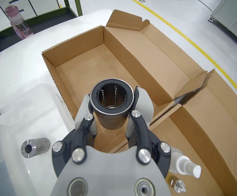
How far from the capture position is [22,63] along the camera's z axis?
0.32 meters

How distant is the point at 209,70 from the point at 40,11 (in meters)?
2.55

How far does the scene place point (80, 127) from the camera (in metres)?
0.08

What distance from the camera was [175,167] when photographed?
11.6cm

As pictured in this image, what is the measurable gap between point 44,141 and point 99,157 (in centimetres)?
23.7

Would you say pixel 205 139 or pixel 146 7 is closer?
pixel 205 139

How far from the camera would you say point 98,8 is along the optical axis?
157.8 cm

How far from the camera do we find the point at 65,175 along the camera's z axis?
0.158ft

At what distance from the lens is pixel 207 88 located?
0.943 feet

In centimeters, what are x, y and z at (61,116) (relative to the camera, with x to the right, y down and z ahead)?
(-9.4, 4.1, 16.0)

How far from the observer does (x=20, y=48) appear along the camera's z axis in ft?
1.13

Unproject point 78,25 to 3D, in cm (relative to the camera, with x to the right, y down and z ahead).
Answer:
(-16.0, -30.5, 39.0)

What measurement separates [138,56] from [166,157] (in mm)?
244

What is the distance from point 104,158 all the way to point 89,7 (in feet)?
7.51

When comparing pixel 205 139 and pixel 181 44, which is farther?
pixel 181 44

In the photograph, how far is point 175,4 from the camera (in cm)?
174.9

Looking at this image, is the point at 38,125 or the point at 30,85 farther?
the point at 30,85

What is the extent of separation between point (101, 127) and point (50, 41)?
0.40 m

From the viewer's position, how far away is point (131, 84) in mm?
285

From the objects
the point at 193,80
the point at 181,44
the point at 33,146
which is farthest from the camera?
the point at 181,44

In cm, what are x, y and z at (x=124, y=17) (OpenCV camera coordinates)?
(4.0, -27.2, 30.7)

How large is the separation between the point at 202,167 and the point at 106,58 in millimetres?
437

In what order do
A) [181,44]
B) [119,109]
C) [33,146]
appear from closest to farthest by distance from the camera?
[119,109], [33,146], [181,44]
